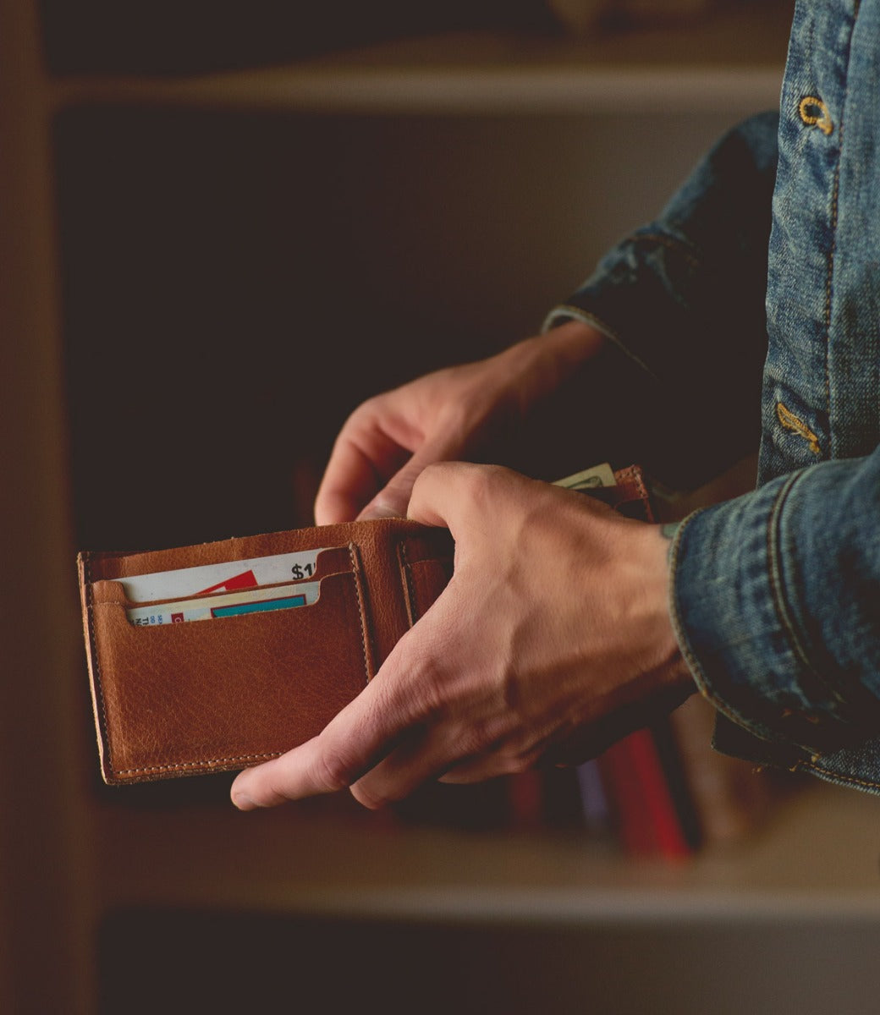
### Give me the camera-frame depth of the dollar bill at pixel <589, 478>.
55.9 cm.

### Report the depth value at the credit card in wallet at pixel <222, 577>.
52.8 cm.

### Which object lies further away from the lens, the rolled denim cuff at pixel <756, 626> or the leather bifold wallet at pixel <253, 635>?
The leather bifold wallet.

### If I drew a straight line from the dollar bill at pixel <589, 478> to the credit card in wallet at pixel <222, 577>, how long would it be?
15.5 cm.

